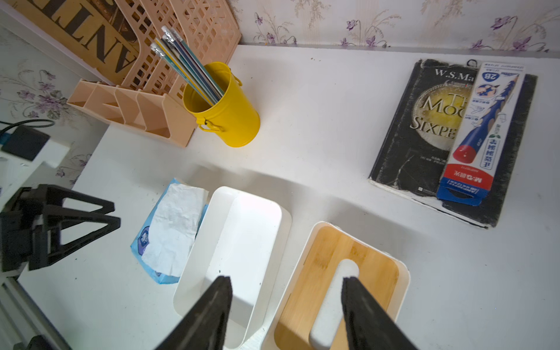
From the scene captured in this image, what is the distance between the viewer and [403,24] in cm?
36.6

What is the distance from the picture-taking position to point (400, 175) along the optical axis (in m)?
0.286

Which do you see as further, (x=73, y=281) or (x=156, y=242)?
(x=73, y=281)

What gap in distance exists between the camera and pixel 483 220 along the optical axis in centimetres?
24.0

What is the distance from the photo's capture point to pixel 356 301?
0.247 feet

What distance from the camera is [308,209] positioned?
1.082 ft

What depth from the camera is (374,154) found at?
1.069 feet

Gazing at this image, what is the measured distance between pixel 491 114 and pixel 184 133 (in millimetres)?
525

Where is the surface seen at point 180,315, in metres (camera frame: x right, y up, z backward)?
(-0.144, -0.190, -0.289)

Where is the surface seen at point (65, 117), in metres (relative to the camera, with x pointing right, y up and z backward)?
(-0.559, 0.139, -0.520)

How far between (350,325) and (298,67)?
44.7 centimetres

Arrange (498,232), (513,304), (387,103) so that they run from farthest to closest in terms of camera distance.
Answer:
(387,103) > (498,232) > (513,304)

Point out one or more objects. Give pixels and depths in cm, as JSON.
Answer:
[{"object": "bamboo lid", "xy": [334, 274], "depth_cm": 28.5}, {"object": "tub", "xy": [240, 243], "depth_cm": 34.7}, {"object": "black book", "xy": [450, 136], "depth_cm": 28.2}, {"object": "pencil packet", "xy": [477, 133], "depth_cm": 25.7}]

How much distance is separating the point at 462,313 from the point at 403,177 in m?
0.164

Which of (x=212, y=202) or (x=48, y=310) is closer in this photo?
(x=212, y=202)

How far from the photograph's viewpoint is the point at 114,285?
397 mm

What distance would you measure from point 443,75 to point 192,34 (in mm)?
465

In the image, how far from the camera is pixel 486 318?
22.8cm
